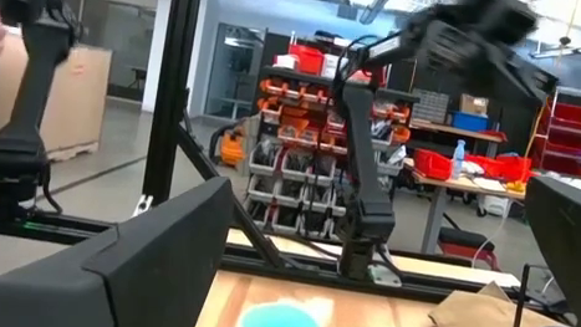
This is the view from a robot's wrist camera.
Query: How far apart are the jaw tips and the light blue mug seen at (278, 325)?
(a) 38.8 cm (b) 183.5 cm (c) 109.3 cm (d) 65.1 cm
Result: a
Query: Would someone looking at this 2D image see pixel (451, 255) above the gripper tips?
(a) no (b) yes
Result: a
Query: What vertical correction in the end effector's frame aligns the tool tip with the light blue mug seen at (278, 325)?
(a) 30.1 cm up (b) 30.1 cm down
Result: b
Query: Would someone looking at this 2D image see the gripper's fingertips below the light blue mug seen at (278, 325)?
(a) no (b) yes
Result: a
